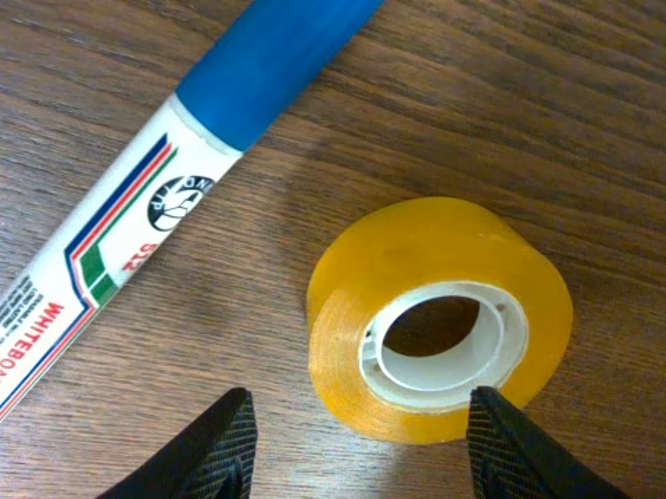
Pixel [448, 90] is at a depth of 0.088 metres.
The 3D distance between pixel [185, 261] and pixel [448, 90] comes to 0.066 metres.
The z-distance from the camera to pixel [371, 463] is 0.132 metres.
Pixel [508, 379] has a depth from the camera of 0.097 metres.
